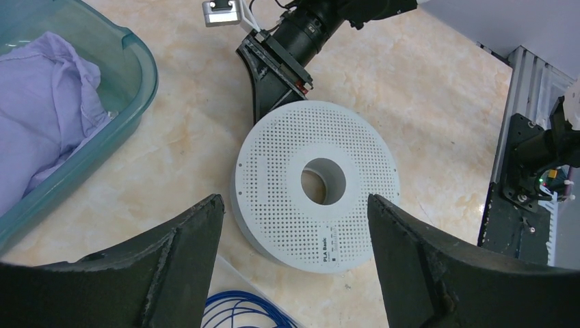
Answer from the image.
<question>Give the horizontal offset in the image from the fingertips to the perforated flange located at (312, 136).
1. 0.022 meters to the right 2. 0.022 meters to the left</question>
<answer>1</answer>
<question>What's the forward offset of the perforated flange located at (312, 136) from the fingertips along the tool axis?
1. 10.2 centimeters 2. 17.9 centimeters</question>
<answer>2</answer>
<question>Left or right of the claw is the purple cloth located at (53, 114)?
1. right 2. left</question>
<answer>2</answer>
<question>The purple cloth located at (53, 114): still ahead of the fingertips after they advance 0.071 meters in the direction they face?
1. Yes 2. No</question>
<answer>1</answer>
